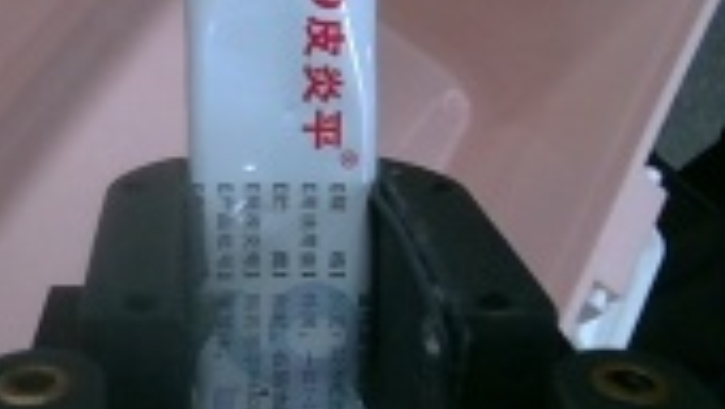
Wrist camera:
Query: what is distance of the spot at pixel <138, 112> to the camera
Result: 31.7 cm
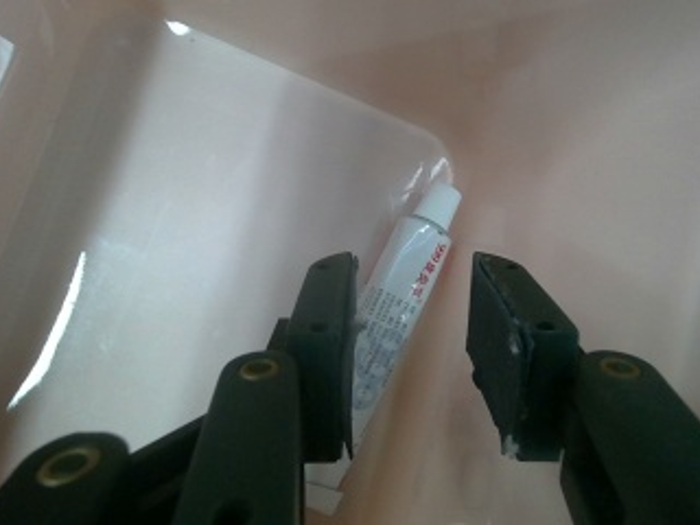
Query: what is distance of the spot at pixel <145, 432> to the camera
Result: 16.6 cm
